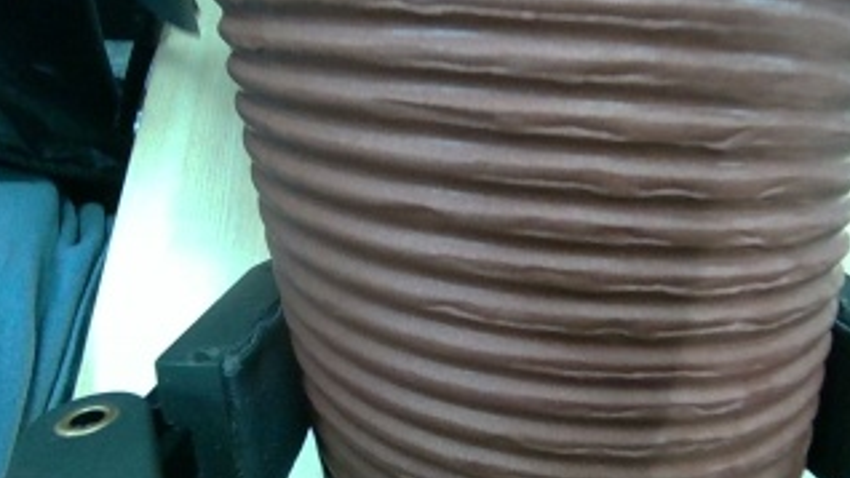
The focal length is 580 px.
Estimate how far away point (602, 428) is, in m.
0.058
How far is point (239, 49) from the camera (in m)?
0.061
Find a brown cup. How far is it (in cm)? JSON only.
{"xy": [549, 110], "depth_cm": 4.8}
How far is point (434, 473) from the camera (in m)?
0.062
